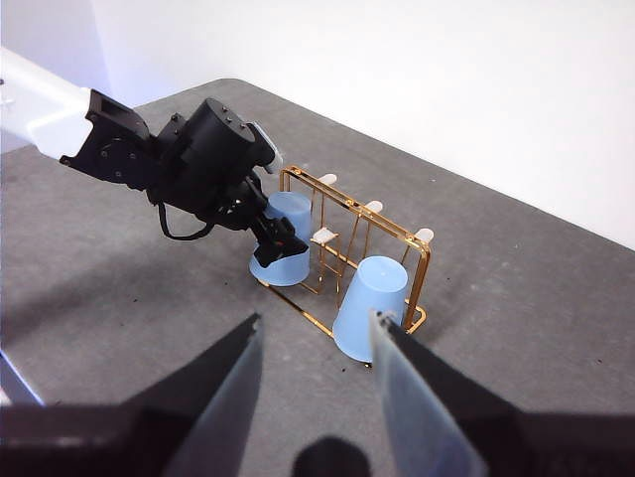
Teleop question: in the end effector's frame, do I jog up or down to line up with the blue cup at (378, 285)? down
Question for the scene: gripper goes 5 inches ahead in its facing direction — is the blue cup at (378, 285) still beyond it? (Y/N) Y
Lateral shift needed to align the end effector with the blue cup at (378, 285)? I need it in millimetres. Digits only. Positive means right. +57
